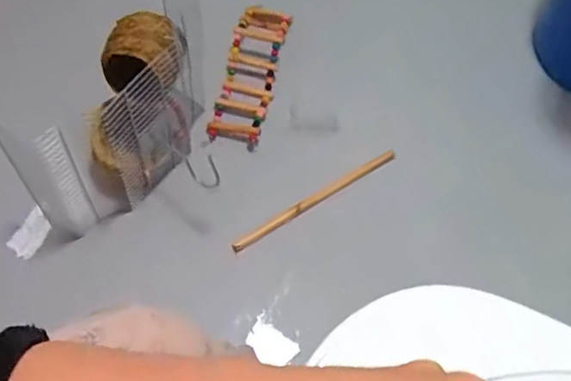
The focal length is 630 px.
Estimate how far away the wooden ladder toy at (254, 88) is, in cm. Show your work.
Endpoints: (270, 10), (232, 141)
True size ≈ 25.7 cm
Size in the image = √((270 − 232)² + (141 − 10)²) = 136 px
Depth = focal length × true size ÷ size in the image = 630 × 25.7 ÷ 136 = 119.1 cm
